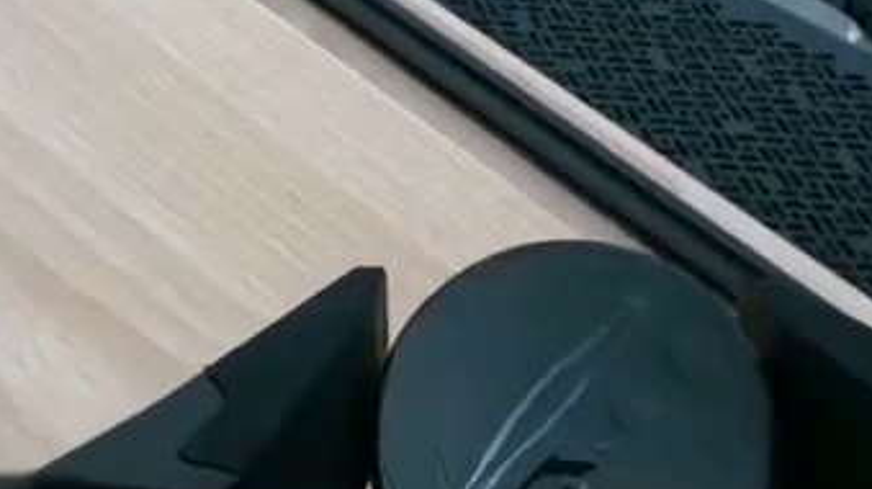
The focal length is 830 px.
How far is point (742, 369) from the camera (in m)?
0.085
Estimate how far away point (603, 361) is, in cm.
8.4
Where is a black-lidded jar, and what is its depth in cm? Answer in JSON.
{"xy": [569, 420], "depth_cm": 8.2}
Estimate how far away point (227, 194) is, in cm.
22.2
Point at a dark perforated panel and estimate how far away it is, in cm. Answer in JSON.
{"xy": [770, 122], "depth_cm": 63.1}
